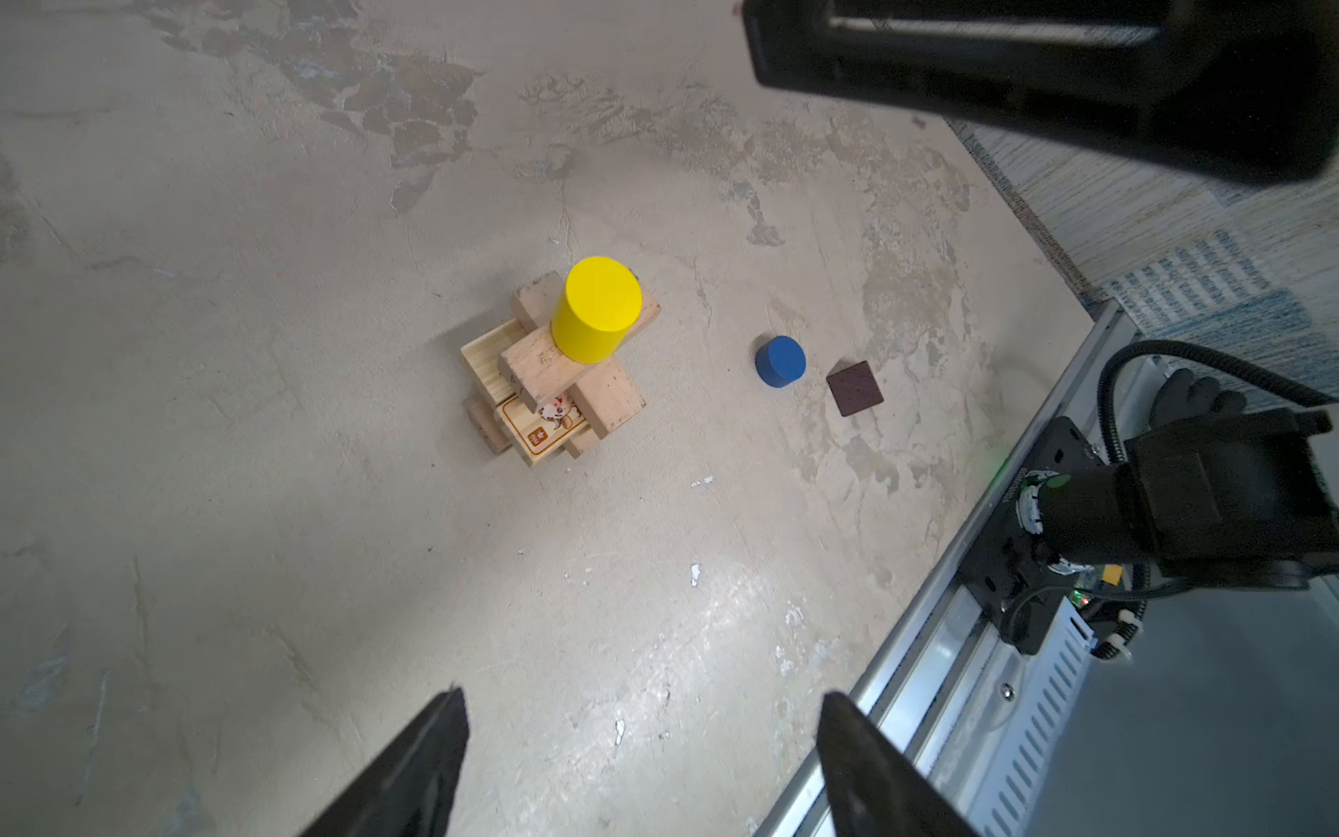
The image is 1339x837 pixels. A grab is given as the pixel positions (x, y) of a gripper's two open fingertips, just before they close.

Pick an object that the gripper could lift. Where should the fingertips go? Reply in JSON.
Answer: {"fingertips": [[483, 408], [649, 309]]}

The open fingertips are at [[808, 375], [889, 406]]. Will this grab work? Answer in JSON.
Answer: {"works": false, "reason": "slips"}

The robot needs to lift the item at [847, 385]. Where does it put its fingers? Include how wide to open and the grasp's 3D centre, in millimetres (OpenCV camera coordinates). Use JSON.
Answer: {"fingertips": [[840, 361], [865, 420]], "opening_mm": 43, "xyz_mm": [150, -8, 337]}

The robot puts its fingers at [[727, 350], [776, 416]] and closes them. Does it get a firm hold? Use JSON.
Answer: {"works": false, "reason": "misses"}

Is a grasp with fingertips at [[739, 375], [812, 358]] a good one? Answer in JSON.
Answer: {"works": true}

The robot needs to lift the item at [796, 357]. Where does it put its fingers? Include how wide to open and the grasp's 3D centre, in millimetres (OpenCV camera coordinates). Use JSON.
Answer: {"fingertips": [[756, 332], [798, 399]], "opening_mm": 52, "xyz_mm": [92, -24, 322]}

